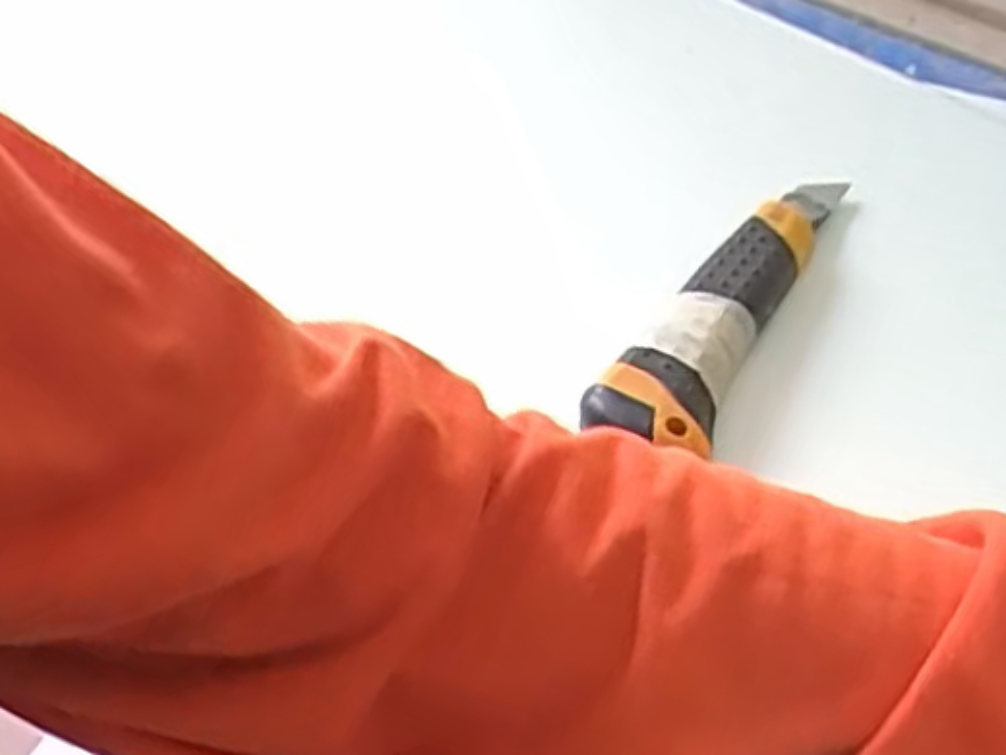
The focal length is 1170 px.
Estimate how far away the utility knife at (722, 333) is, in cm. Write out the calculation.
Opposite edges: (804, 184), (668, 447)
True size parallel to the image plane ≈ 9.6 cm
Size in the image = sqrt((804 - 668)^2 + (447 - 184)^2) = 296 px
Distance = focal length * true size / size in the image = 1170 * 9.6 / 296 = 37.9 cm
